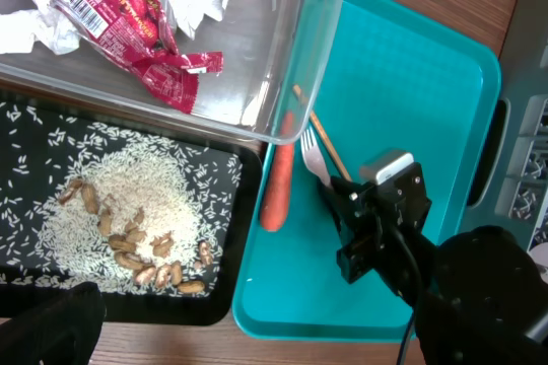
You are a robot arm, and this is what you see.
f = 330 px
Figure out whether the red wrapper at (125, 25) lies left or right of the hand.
left
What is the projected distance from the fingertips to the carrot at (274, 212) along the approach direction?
23.1 cm
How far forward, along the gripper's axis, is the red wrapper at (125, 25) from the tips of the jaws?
22.6 cm
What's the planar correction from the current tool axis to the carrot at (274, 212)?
1.4 cm right and 11.0 cm down
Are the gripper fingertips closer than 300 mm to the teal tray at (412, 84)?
no
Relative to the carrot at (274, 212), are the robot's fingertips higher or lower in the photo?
lower
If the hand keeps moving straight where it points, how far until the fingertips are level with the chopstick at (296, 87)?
24.4 cm
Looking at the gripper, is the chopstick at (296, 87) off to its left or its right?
right
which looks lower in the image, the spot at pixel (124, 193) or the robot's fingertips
the robot's fingertips
